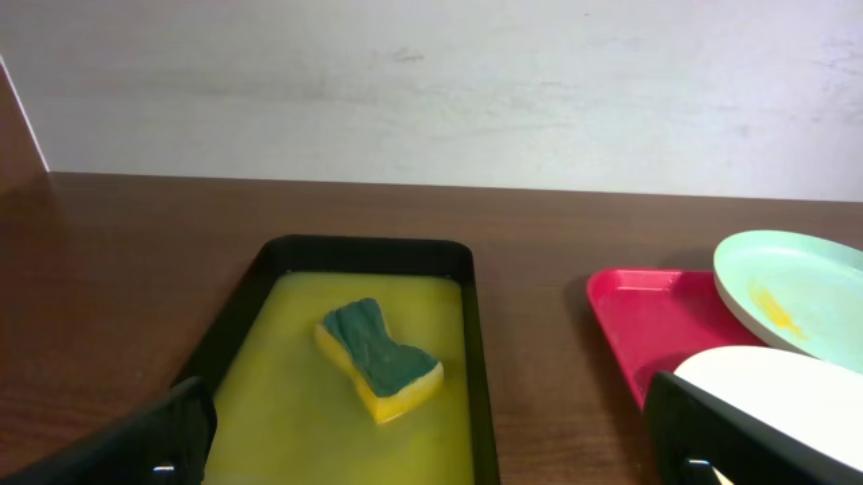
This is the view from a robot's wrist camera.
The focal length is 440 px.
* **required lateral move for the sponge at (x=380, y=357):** Left.
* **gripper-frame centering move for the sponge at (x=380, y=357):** Left by 34 millimeters, down by 123 millimeters.
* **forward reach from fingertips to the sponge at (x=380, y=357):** 157 millimeters.
